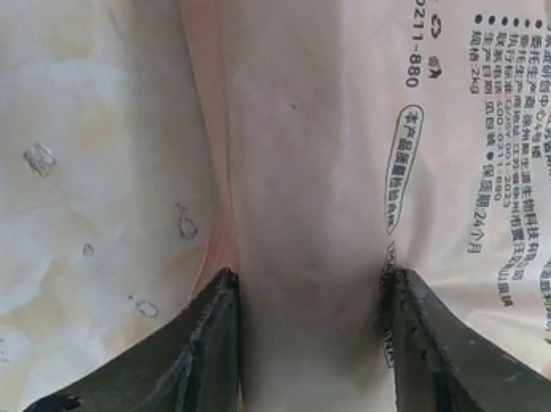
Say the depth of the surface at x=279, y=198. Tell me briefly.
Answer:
Approximately 4.9 in.
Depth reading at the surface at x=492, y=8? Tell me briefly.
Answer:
Maybe 5.0 in.
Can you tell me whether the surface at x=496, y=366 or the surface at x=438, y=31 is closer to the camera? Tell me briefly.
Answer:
The surface at x=496, y=366 is closer to the camera.
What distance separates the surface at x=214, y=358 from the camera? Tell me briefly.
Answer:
Maybe 3.9 in.
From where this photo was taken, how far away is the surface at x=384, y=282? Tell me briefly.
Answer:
It's about 5.2 in away.
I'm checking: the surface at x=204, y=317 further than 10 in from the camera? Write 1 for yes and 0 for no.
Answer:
0
